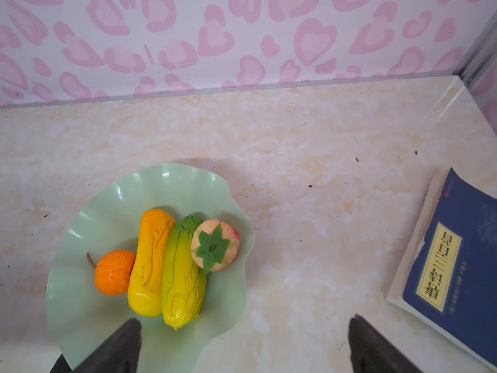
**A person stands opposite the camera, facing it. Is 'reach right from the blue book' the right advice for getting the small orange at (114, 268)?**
yes

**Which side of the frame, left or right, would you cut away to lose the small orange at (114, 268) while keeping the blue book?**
left

